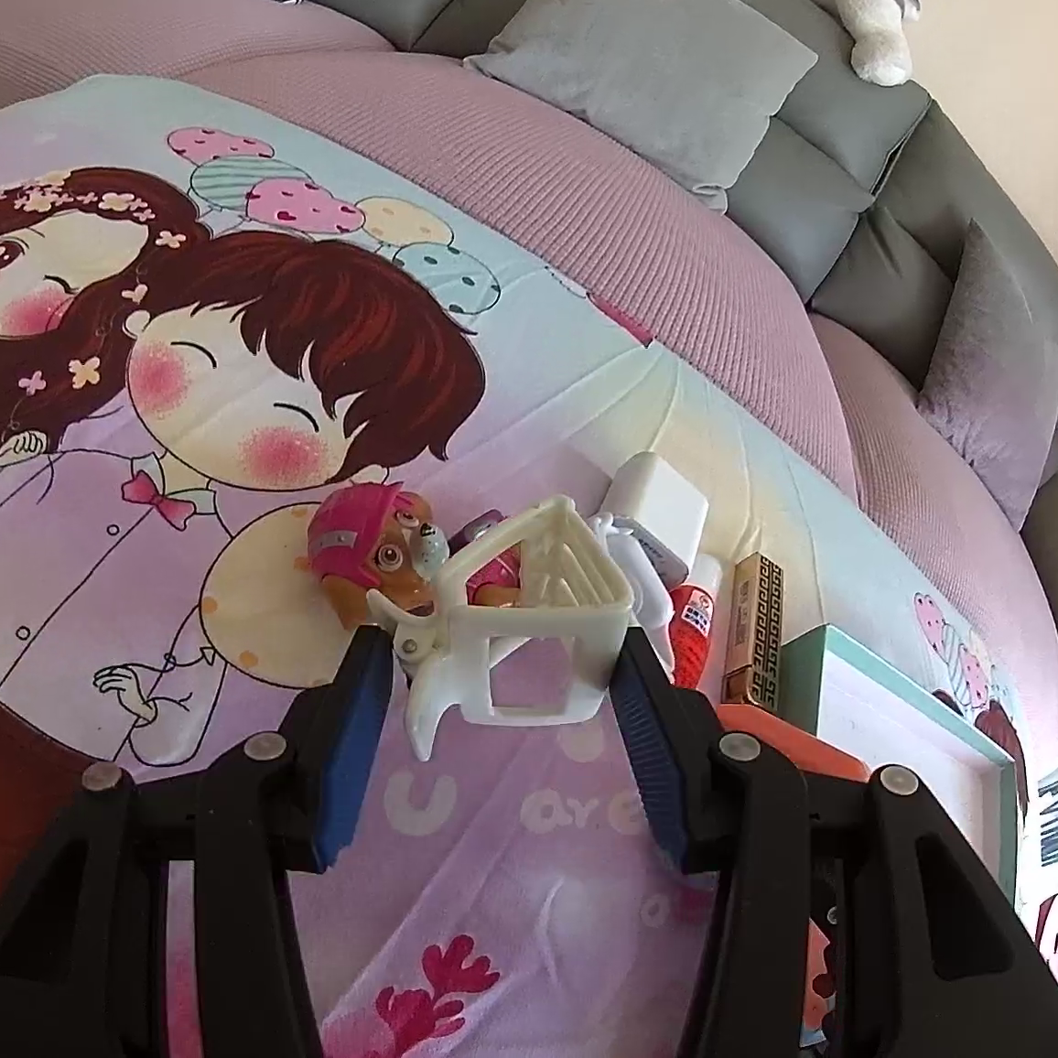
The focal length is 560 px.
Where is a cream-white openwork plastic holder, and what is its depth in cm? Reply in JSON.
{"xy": [577, 593], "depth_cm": 10.5}
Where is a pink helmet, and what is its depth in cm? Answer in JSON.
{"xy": [348, 523], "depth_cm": 14.6}
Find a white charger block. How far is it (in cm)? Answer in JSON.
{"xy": [653, 502], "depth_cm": 21.5}
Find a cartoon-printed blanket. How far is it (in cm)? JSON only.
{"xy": [78, 370], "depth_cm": 15.4}
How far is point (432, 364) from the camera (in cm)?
23.0
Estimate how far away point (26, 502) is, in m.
0.127
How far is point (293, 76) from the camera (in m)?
0.386
